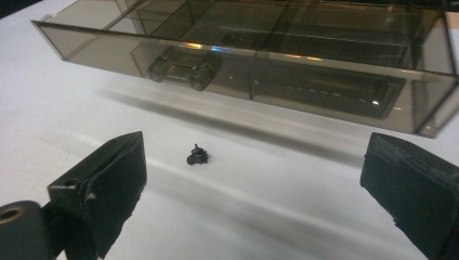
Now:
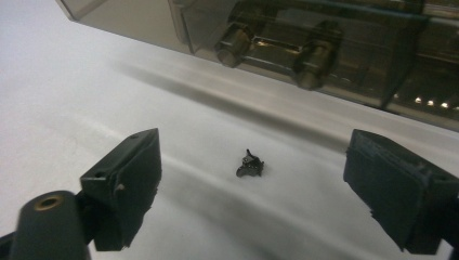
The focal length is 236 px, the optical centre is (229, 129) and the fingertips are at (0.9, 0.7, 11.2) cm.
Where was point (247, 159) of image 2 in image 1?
[194, 151]
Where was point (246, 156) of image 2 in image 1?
[194, 148]
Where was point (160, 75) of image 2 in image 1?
[135, 96]
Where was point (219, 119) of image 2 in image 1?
[179, 126]
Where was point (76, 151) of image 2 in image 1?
[68, 157]
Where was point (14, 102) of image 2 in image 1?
[18, 125]
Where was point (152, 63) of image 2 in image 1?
[128, 88]
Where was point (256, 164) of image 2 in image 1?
[200, 153]
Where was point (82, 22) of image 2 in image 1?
[71, 61]
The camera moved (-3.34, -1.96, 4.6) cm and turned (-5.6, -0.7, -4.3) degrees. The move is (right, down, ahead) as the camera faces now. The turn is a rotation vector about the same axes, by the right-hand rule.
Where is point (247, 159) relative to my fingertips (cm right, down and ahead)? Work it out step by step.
Same point in image 1: (194, 151)
Lens distortion: small
Corrected for the turn = (194, 151) rotated by (5.6, 0.7, 4.3) degrees = (196, 125)
Shift in x = 196 - 247 = -51 px
Pixels from centre = 196 - 229 = -33 px
Depth = (focal length * move right - pixels from centre * move ahead) / shift = (236 * (-3.34) - (-33) * 4.6) / (-51) = (-788.24 - (-151.8)) / (-51) = -636.44 / (-51) = 12.5 cm
Right of the camera = (x - centre x) * depth / focal length = (247 - 229) * 12.5 / 236 = 1.0 cm
Down from the camera = (y - centre y) * depth / focal length = (159 - 129) * 12.5 / 236 = 1.6 cm
Offset = (right, down, depth) - fingertips = (1.0, 1.6, 12.5) - (0.9, 0.7, 11.2) = (0.1, 0.9, 1.3) cm
Between the fingers? maybe
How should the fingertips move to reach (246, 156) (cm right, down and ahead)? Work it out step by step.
Same point in image 1: (194, 148)
Lens distortion: small
Corrected for the turn = (194, 148) rotated by (5.6, 0.7, 4.3) degrees = (197, 122)
Shift in x = 197 - 246 = -49 px
Pixels from centre = 197 - 229 = -32 px
Depth = (focal length * move right - pixels from centre * move ahead) / shift = (236 * (-3.34) - (-32) * 4.6) / (-49) = (-788.24 - (-147.2)) / (-49) = -641.04 / (-49) = 13.1 cm
Right of the camera = (x - centre x) * depth / focal length = (246 - 229) * 13.1 / 236 = 0.9 cm
Down from the camera = (y - centre y) * depth / focal length = (156 - 129) * 13.1 / 236 = 1.5 cm
Offset = (right, down, depth) - fingertips = (0.9, 1.5, 13.1) - (0.9, 0.7, 11.2) = (0.0, 0.8, 1.9) cm
Between the fingers? no
